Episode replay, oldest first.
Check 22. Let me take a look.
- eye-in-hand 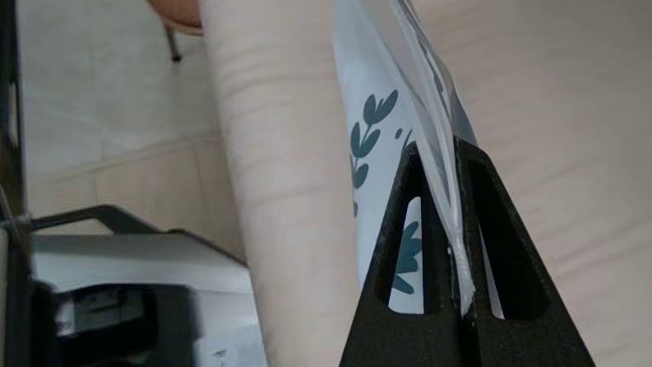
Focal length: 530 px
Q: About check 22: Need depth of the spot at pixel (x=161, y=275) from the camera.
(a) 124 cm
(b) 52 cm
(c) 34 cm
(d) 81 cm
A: (d)
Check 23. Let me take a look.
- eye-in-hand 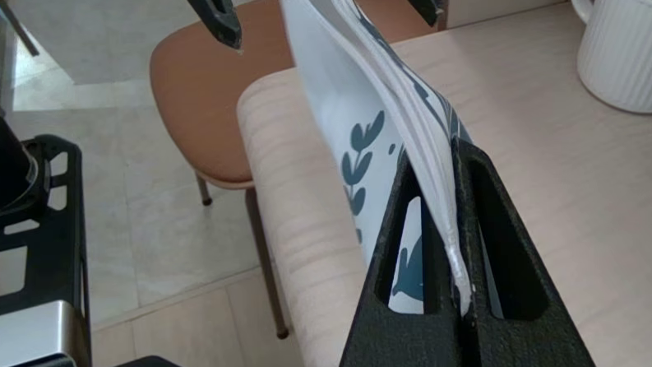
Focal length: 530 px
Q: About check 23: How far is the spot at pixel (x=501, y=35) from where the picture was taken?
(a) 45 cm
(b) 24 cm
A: (a)
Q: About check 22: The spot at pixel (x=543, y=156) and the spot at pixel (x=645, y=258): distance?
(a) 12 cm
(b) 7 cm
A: (b)
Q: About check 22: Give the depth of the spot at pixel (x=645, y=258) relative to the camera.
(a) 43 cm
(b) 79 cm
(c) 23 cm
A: (c)
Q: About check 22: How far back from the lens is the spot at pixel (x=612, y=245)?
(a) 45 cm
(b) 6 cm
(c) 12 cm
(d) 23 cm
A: (d)
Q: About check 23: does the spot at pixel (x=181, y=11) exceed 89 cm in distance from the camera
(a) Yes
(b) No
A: (a)
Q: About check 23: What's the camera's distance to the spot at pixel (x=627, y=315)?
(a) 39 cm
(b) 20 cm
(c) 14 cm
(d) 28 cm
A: (d)
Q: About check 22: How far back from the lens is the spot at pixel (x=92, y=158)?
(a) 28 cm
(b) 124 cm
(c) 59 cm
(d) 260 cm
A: (b)
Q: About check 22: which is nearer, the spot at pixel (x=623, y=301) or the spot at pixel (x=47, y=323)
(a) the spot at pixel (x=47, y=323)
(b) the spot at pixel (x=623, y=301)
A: (b)
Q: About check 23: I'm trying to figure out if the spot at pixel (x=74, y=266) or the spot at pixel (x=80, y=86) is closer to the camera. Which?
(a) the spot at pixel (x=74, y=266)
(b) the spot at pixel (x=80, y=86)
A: (a)
